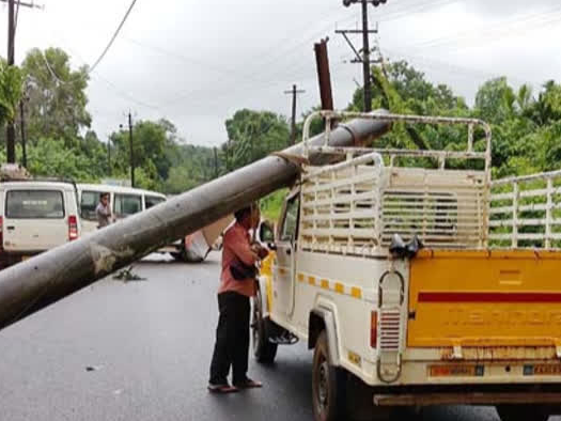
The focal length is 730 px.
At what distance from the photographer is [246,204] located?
6.57 meters

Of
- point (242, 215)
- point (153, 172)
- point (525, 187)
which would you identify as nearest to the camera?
point (242, 215)

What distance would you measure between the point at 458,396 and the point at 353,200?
1.52 m

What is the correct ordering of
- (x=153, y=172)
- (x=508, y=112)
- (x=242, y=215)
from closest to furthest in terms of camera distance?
(x=242, y=215) < (x=508, y=112) < (x=153, y=172)

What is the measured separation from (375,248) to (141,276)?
523 inches

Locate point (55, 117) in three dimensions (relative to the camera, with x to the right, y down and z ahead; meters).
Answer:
(-21.53, -8.92, 71.57)

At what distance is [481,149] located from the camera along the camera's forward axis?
68.2ft

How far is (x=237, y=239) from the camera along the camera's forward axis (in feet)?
22.1

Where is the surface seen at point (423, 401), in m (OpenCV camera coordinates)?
(0.86, 1.14, 4.30)

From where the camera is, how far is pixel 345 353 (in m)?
4.80

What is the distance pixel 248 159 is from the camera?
61447 mm

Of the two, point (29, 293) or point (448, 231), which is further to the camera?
point (448, 231)

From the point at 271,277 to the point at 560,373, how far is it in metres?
3.46

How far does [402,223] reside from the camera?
6768mm

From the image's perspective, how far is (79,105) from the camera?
7231 centimetres

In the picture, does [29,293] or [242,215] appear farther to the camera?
[242,215]

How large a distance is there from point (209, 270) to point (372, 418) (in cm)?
1352

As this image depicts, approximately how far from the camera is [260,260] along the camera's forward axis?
6935 millimetres

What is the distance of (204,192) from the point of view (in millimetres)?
6233

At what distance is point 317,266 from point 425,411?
1.59m

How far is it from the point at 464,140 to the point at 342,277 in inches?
757

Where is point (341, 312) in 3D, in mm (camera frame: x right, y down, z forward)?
(415, 695, 4941)

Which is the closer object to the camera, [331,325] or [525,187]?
[331,325]
